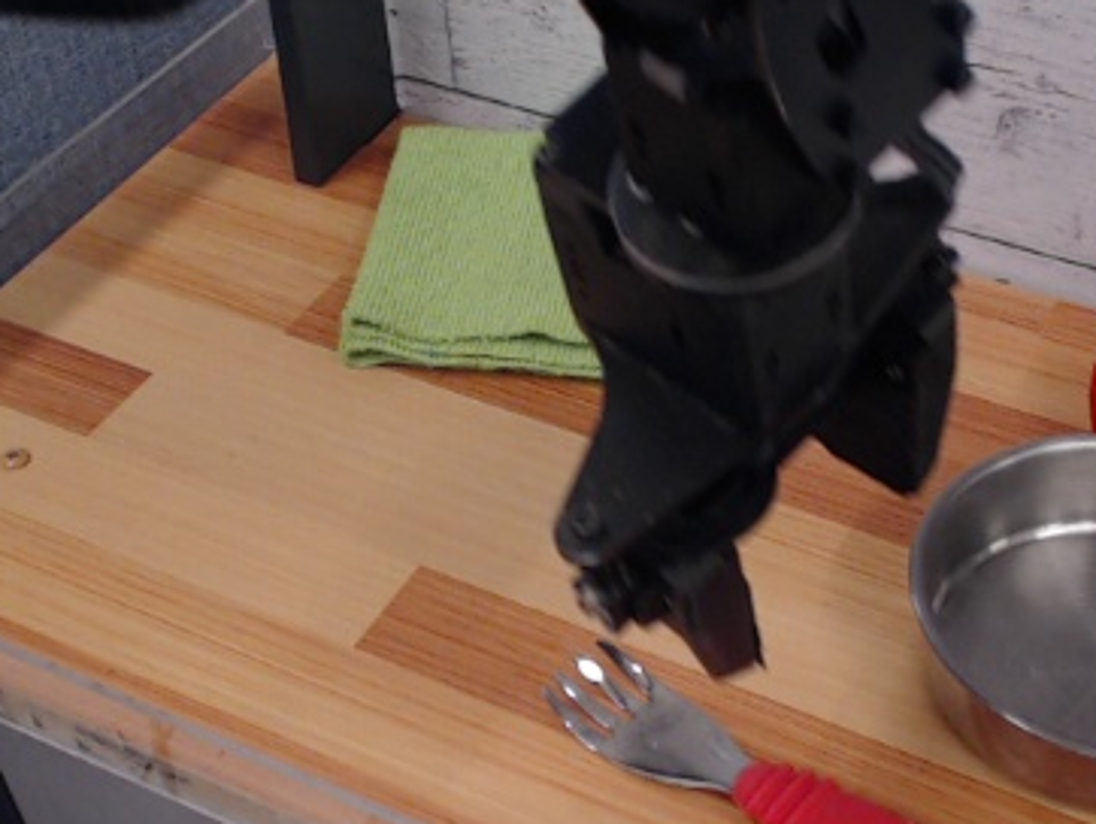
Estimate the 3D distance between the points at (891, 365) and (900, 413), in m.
0.018
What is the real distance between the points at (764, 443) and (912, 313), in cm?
3.8
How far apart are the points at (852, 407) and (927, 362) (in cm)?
3.1
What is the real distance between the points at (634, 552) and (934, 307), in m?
0.075
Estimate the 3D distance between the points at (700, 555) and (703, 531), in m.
0.008
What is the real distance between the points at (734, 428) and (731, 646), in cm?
5.1
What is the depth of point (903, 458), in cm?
37.8
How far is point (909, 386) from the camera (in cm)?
35.5
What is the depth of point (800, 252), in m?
0.280
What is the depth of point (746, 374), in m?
0.307
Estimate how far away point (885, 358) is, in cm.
35.4
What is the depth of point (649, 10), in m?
0.265
